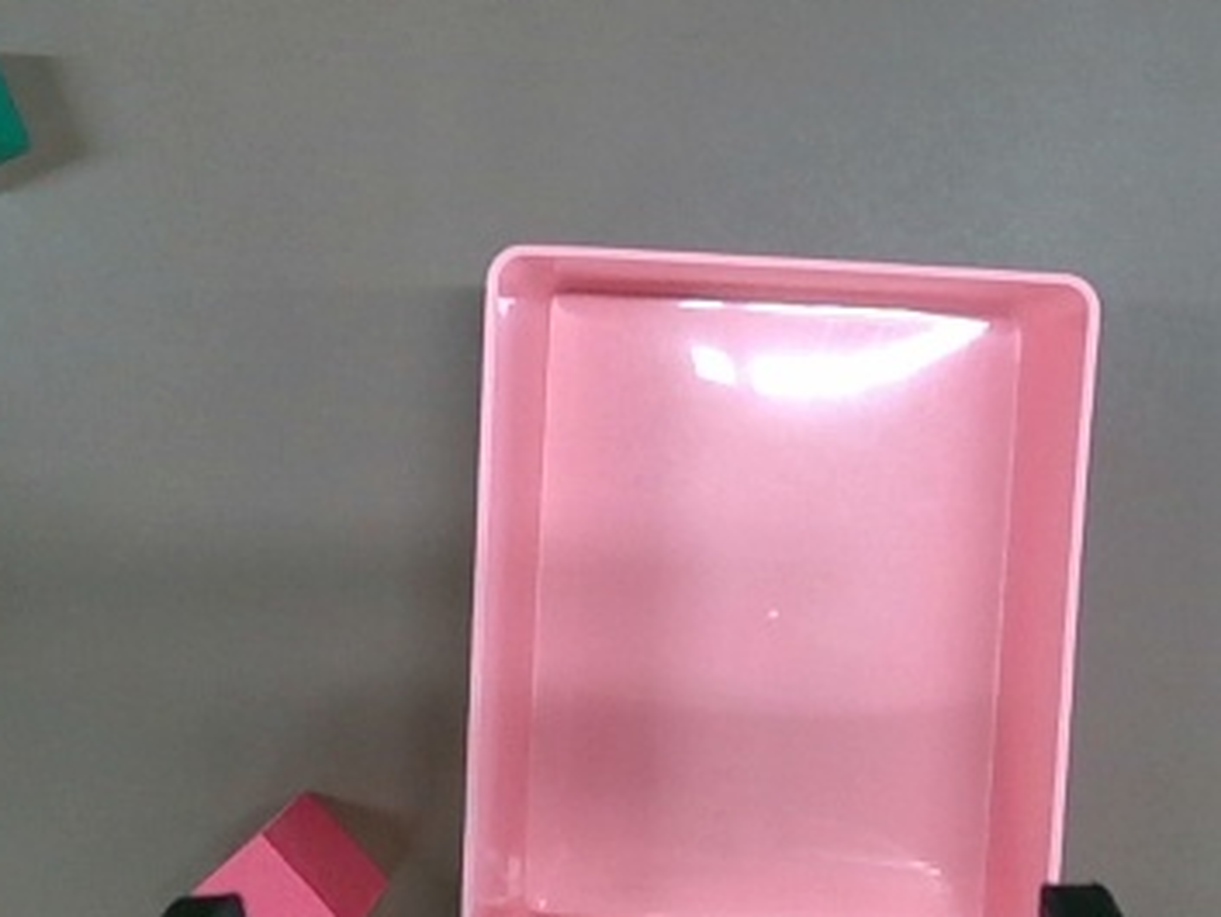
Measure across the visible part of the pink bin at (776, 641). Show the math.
Actual span ≈ 24.4 cm
Edges: (471, 643), (1069, 674)
Span in pixels = sqrt((1069 - 471)^2 + (674 - 643)^2) = 599 px
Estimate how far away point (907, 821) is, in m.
0.628
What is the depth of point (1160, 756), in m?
0.625
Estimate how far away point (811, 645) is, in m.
0.624
